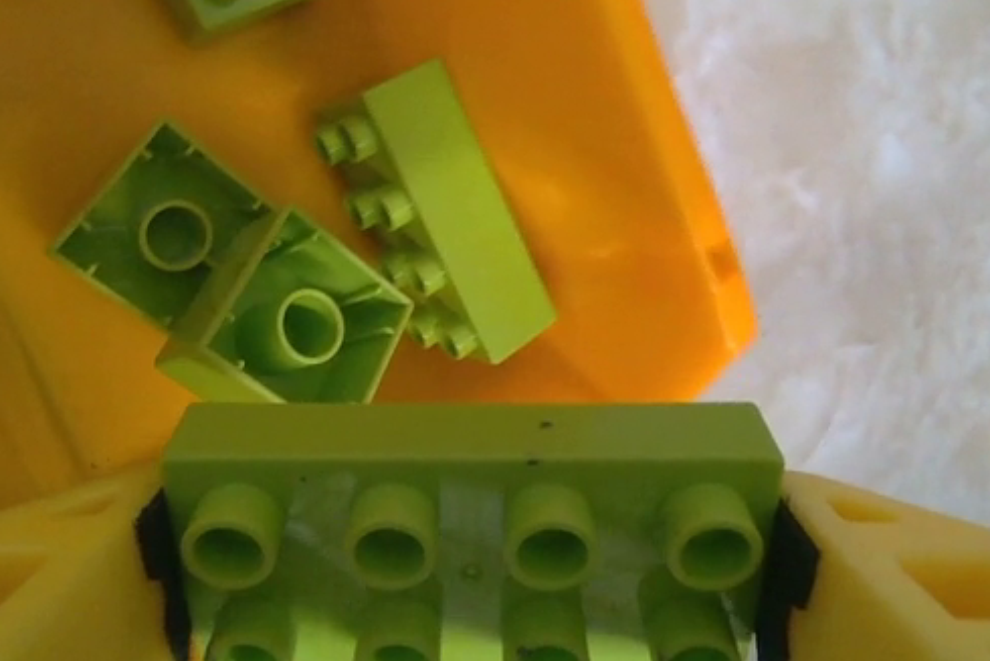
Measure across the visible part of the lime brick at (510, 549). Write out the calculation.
Actual size ~ 5.8 cm
Edge pixels: (179, 551), (767, 549)
Apparent size = sqrt((767 - 179)**2 + (551 - 549)**2) = 588 px
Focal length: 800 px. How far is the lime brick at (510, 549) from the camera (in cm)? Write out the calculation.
Distance = focal length * actual size / apparent size = 800 * 5.8 / 588 = 7.9 cm
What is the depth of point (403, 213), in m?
0.162
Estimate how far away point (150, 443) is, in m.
0.166
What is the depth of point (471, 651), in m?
0.088
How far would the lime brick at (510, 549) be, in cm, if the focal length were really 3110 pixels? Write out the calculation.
Distance = focal length * actual size / apparent size = 3110 * 5.8 / 588 = 30.7 cm
